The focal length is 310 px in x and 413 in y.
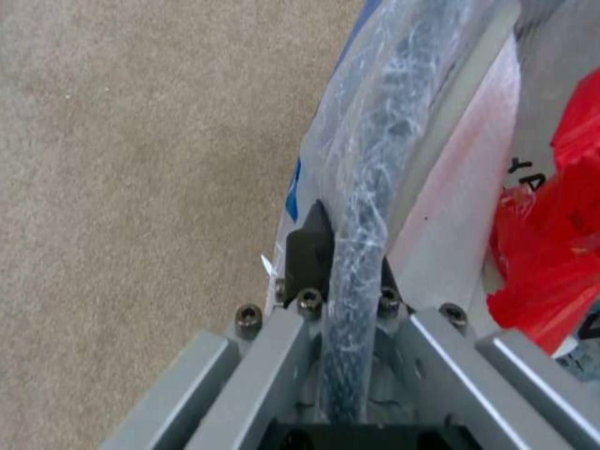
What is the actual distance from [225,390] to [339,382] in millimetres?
36

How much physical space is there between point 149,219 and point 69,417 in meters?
0.175

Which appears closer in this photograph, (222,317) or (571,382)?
(571,382)

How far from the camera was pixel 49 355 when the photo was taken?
33.0 cm

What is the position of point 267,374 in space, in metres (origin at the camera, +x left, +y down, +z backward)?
(0.008, 0.025, -0.070)

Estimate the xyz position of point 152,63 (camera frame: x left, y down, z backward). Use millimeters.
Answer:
(197, -163, -402)

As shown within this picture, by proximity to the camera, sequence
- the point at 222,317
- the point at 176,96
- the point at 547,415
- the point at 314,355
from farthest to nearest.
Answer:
the point at 176,96 → the point at 222,317 → the point at 314,355 → the point at 547,415

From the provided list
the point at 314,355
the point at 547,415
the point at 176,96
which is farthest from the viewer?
the point at 176,96

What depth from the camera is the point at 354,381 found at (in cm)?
8.8

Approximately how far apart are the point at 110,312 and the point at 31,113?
0.229 meters

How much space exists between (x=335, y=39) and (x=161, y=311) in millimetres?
336

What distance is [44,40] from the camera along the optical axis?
0.407m

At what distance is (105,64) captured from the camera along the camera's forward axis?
401 millimetres

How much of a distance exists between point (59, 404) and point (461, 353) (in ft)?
1.318

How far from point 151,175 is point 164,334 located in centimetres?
14.5

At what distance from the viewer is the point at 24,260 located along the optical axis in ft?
1.148

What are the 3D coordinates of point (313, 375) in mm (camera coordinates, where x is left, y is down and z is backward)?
(-4, 35, -95)

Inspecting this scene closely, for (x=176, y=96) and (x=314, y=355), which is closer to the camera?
(x=314, y=355)

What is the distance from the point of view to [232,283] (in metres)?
0.345

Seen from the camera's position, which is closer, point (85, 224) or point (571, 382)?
point (571, 382)

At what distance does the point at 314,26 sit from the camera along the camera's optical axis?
412mm

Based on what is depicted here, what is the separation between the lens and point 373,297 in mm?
86

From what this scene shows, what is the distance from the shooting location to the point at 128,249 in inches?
13.91
